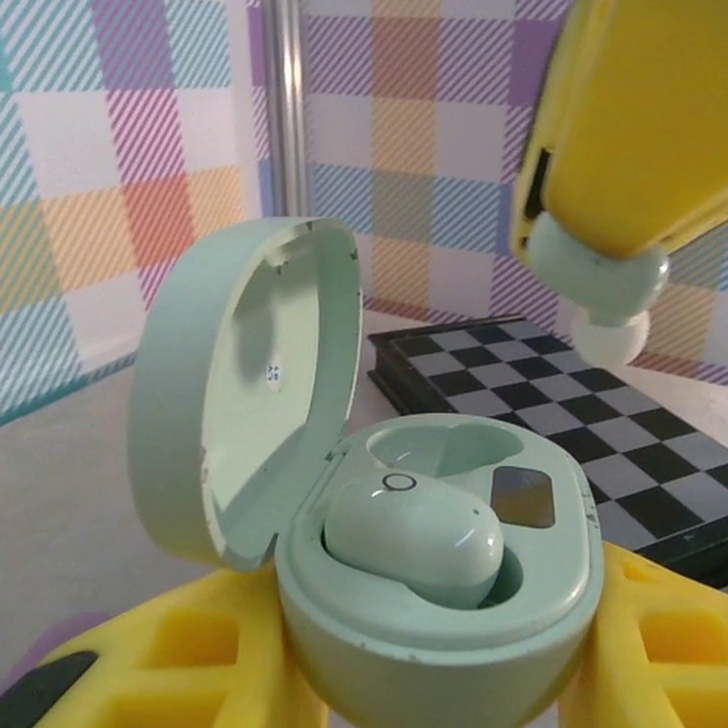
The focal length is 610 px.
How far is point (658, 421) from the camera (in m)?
0.481
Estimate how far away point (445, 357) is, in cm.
56.7
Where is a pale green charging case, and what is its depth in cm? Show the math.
Position in the image: (446, 604)
Endpoints: (159, 292), (556, 696)
Size in the image = sqrt((556 - 159)^2 + (696 - 292)^2) = 566 px
Real size ≈ 5.8 cm
Distance = focal length * real size / size in the image = 610 * 5.8 / 566 = 6.3 cm
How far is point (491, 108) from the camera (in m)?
0.707
